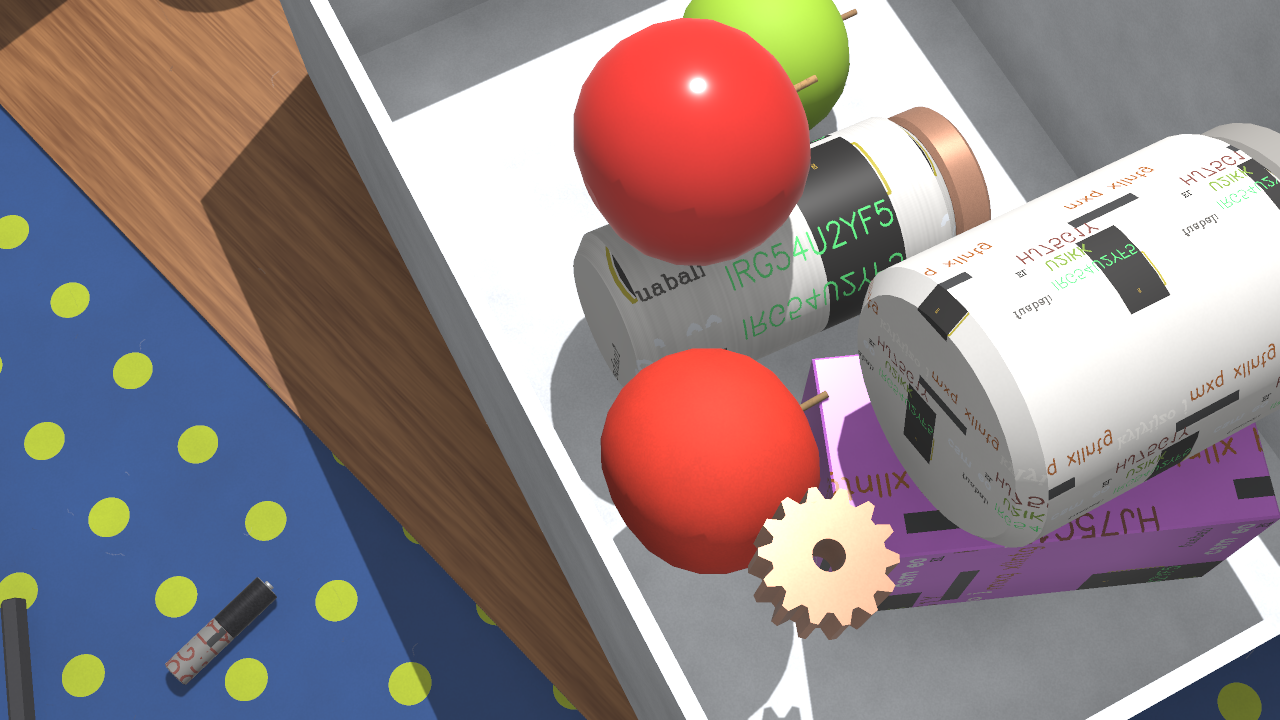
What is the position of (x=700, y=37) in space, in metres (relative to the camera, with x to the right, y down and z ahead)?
(0.019, -0.099, 0.470)

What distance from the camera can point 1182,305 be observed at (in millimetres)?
411

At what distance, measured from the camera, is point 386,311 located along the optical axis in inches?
23.63

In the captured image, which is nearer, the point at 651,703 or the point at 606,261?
the point at 651,703

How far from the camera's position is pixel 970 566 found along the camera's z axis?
0.500 meters

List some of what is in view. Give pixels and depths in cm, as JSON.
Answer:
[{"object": "battery", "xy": [221, 630], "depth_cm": 54.6}, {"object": "jar", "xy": [805, 265], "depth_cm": 53.1}]

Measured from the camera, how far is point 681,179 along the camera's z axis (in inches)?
18.16

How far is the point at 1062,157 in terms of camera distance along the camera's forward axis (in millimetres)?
619

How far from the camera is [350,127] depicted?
0.542m

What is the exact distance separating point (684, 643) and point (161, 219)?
0.271 meters

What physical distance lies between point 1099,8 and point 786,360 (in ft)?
0.559

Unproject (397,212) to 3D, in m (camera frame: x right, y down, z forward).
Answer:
(-0.081, -0.050, 0.514)

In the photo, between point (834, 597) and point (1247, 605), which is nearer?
point (834, 597)

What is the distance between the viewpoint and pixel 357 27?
62.4 cm

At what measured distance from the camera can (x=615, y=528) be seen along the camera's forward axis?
563mm

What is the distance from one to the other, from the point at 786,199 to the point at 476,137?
189 mm

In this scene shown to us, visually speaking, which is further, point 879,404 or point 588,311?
point 588,311

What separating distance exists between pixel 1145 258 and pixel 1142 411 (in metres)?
0.042
